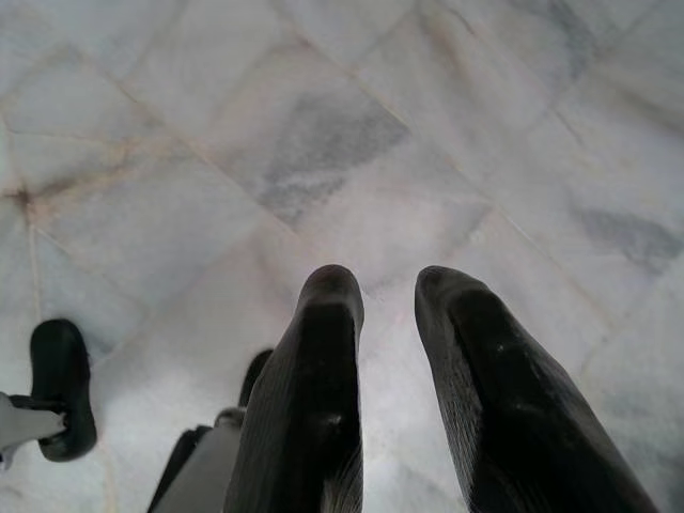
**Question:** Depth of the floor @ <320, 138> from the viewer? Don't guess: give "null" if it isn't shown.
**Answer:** It's 688 millimetres away.

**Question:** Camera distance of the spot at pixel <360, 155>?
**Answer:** I'd say 691 millimetres.

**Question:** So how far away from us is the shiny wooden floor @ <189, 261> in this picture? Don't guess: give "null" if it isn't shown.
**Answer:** null

